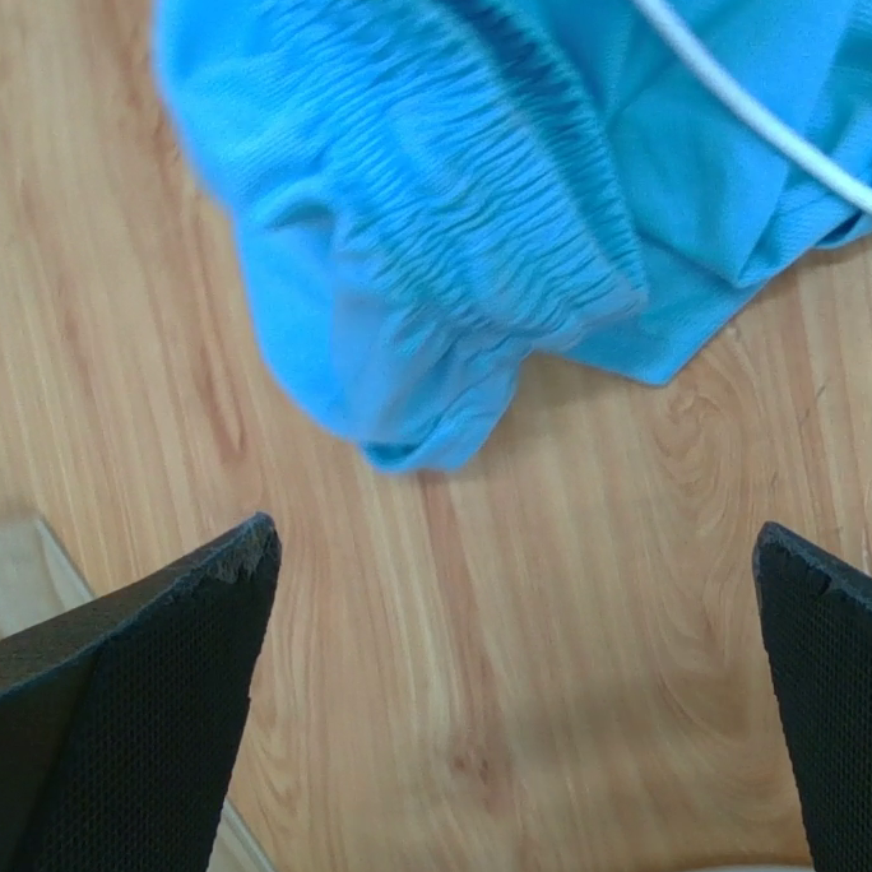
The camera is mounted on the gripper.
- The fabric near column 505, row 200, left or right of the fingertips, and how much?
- Just about 0.003 m to the left.
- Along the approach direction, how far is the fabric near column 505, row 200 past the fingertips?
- That'd be 0.081 m.
